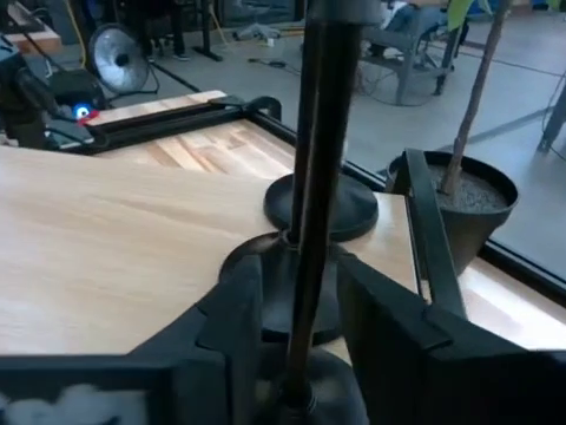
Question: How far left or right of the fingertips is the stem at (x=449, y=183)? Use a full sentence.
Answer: To line the gripper up with the stem at (x=449, y=183), it needs to move 16.4 cm to the right.

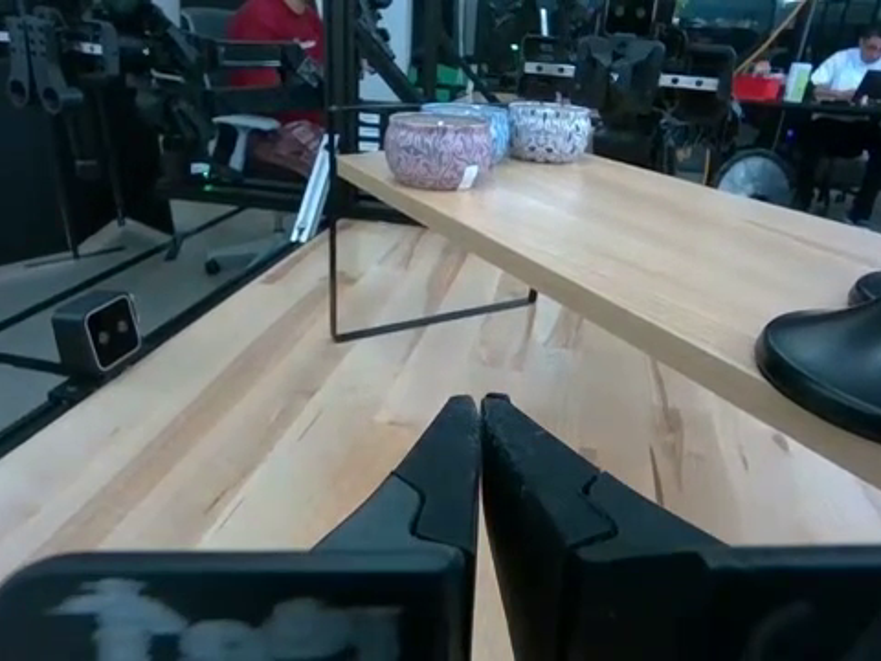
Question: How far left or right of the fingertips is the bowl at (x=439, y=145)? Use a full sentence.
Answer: To line the gripper up with the bowl at (x=439, y=145), it needs to move 0.8 cm to the left.

